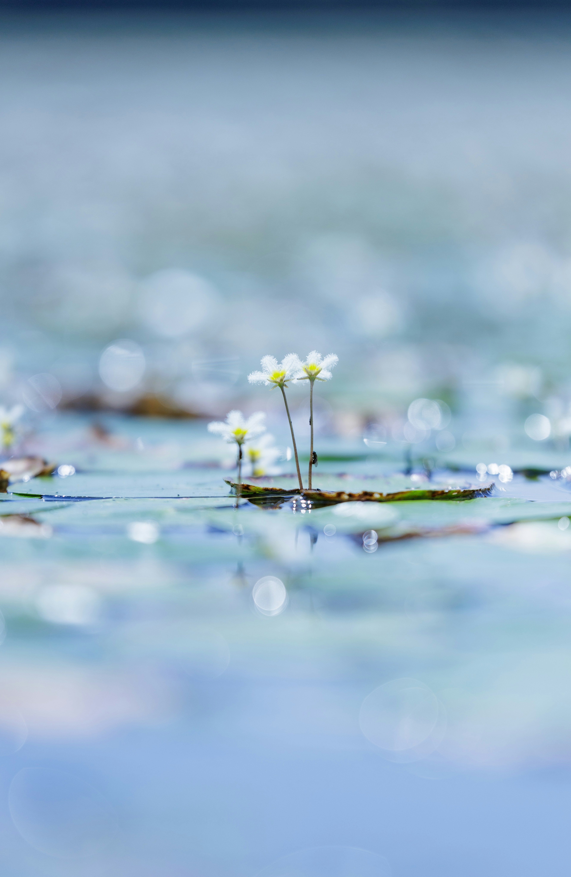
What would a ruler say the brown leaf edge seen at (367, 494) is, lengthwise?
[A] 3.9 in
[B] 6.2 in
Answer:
A
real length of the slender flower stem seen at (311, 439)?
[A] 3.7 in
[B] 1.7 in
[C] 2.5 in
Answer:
B
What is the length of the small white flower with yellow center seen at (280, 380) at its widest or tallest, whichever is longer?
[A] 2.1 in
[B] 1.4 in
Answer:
A
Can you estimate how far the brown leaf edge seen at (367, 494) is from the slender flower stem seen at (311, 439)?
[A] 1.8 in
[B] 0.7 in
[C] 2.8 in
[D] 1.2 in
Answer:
D
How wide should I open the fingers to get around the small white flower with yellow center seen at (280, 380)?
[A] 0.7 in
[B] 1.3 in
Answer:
A
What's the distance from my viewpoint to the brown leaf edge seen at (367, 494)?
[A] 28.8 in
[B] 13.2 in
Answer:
B
